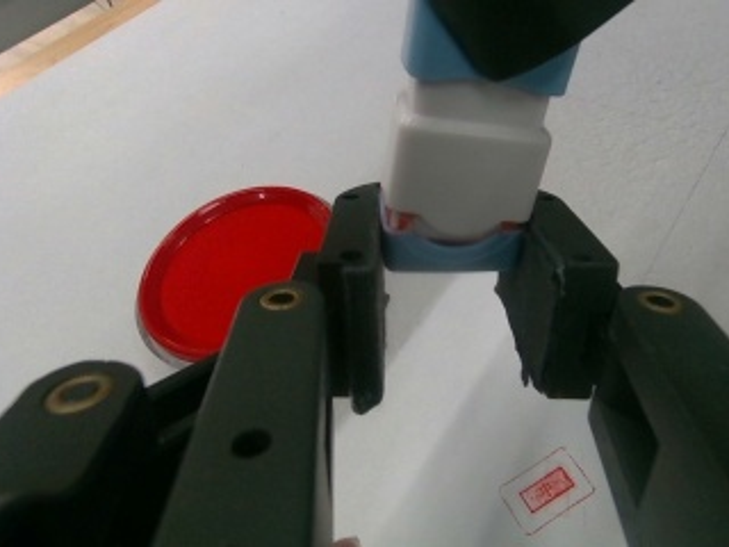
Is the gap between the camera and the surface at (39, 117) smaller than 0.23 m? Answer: No.
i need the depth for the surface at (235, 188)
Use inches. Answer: About 9.0 in from the camera.
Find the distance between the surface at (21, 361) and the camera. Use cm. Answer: The camera is 19.5 cm from the surface at (21, 361).
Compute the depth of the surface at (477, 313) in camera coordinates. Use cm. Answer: It's roughly 16.2 cm from the lens.
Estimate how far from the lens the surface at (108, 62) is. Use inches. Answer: 13.1 in.
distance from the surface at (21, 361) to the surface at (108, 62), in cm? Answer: Around 22.3 cm.
